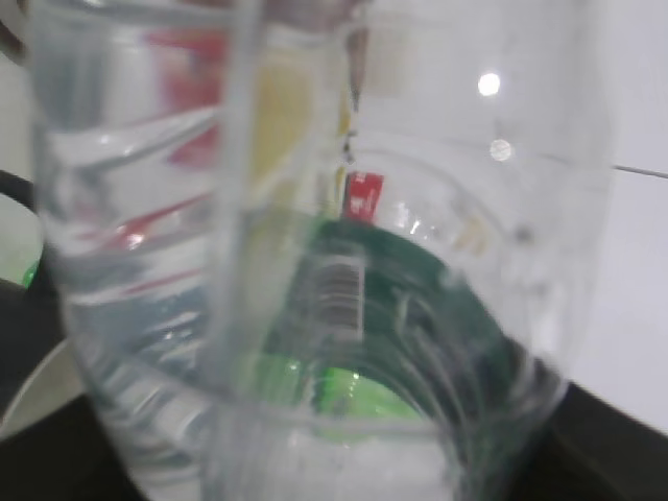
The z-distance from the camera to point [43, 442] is 69mm.
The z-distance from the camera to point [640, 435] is 66mm.
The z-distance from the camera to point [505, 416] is 81mm.
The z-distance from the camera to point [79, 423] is 73mm.
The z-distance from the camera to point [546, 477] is 66mm.
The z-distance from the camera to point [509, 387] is 82mm.
